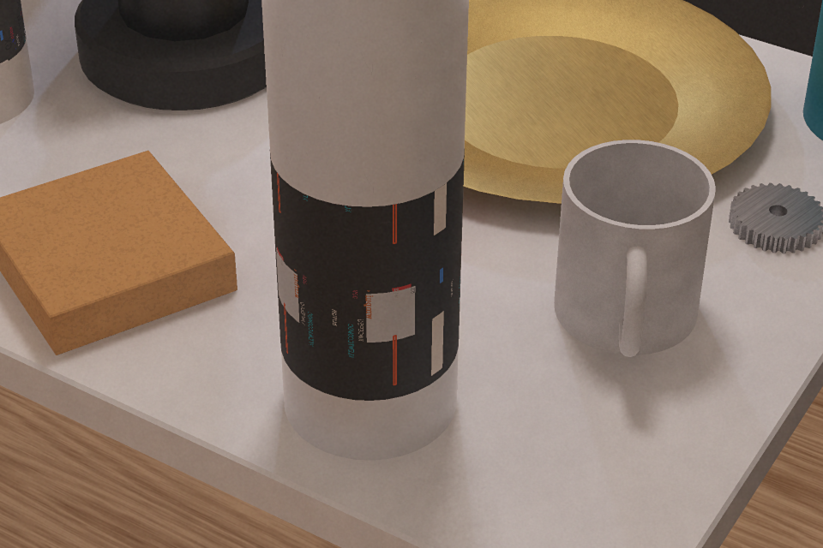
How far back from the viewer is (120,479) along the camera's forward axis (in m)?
1.947

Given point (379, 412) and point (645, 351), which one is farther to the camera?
point (645, 351)

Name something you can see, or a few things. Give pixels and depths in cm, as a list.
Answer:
- gear (777,217): 99.1 cm
- box (109,252): 93.6 cm

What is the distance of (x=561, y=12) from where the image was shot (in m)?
1.166

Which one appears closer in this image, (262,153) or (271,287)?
(271,287)

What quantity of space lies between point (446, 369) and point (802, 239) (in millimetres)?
252

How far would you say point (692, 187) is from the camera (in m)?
0.916

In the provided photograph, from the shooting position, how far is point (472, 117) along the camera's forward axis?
1.079 meters

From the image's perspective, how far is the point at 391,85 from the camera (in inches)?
28.28

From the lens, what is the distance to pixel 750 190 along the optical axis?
1.011 m

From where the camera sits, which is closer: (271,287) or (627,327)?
(627,327)

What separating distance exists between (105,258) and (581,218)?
256 mm

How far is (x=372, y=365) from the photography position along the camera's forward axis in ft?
2.671

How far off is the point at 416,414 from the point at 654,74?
37.1 cm

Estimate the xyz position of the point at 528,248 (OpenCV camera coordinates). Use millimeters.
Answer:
(66, -14, 984)

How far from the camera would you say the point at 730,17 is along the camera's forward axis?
81.70 inches

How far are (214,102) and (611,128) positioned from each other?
24.6 centimetres

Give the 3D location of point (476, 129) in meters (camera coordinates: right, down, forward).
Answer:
(0.040, -0.088, 1.069)
